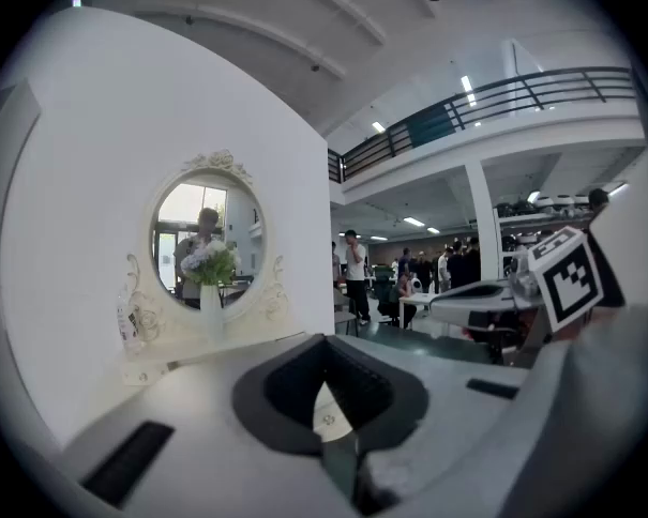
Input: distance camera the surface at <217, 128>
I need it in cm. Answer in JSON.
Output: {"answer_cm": 52.8}
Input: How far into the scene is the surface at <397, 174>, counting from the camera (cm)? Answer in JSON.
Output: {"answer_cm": 253.3}
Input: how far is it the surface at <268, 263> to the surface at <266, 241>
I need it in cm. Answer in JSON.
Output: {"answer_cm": 10.2}
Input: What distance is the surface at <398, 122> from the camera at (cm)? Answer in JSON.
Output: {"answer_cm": 246.4}
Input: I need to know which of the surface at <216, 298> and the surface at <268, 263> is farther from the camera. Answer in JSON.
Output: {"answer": "surface at <268, 263>"}
